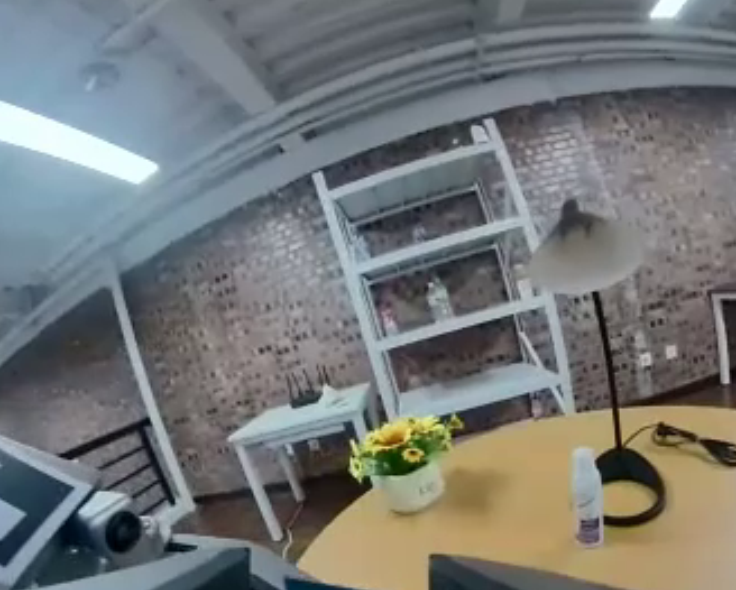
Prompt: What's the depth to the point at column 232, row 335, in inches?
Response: 104.8 in

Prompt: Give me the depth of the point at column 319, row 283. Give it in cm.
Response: 257.2 cm

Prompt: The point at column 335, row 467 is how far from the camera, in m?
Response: 2.428 m

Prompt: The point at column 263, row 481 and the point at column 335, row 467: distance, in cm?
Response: 70.4 cm

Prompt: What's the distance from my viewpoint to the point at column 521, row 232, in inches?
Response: 92.4 in

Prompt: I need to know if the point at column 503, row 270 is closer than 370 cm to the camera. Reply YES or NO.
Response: YES

